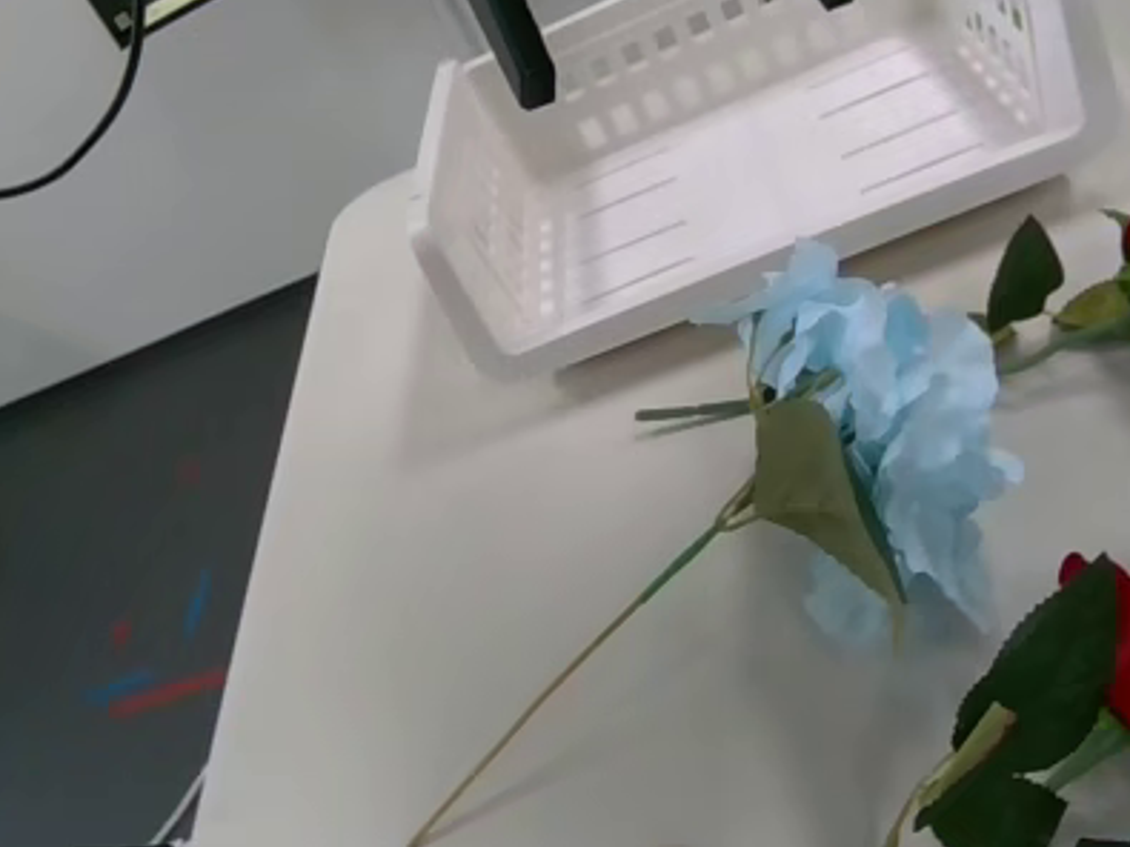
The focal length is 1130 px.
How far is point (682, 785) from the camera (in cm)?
41.3
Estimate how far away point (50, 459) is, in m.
2.630
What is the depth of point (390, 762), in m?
0.481
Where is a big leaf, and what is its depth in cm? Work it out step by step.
Position in the image: (1057, 671)
Opposite edges: (998, 754), (1117, 593)
Size in pixels = √((1117 - 998)² + (754 - 593)²) = 200 px
Real size ≈ 5.8 cm
Distance from the camera = focal length · real size / size in pixels = 1130 · 5.8 / 200 = 32.8 cm
